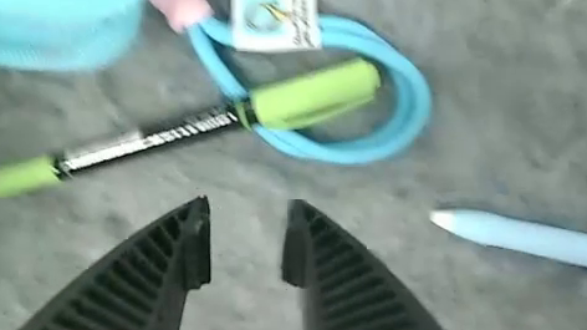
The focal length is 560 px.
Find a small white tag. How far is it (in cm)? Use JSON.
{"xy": [272, 9], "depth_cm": 19.7}
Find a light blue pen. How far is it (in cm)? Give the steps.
Pixel: (546, 239)
Endpoints: (535, 255), (542, 224)
Size in pixels = √((542 - 535)² + (255 - 224)²) = 32 px
True size ≈ 1.1 cm
Distance = focal length × true size / size in pixels = 560 × 1.1 / 32 = 19.2 cm
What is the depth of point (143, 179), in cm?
20.6
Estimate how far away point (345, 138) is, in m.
0.20
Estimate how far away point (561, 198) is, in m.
0.20
